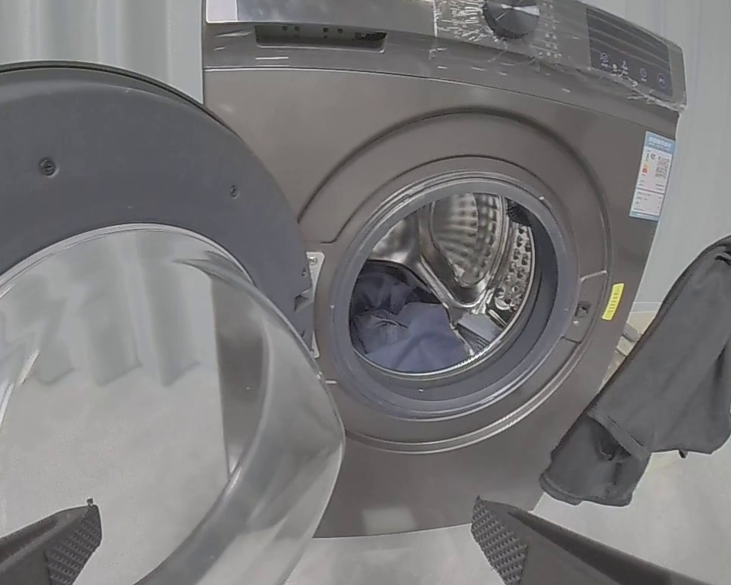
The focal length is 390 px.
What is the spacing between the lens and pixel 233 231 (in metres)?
0.258

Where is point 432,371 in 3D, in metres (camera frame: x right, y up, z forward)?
(0.105, -0.121, 0.609)

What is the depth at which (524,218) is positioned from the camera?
1.630 ft

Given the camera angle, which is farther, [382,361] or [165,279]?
[382,361]

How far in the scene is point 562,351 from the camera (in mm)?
557

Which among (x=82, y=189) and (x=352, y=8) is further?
(x=352, y=8)

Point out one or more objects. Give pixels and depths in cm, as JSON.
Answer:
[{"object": "open door", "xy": [6, 370], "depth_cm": 12.5}]

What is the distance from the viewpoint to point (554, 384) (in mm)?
575

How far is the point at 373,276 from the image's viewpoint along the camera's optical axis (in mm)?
776

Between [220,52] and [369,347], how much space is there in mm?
505

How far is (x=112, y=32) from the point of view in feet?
2.058

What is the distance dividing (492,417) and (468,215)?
0.389 meters

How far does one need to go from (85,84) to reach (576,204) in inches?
19.99

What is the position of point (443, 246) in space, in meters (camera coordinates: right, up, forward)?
(0.153, 0.089, 0.777)

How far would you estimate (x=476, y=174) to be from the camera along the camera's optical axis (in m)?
0.423

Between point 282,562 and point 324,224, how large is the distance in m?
0.319

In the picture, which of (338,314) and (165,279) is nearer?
(165,279)

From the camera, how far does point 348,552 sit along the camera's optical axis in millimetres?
618
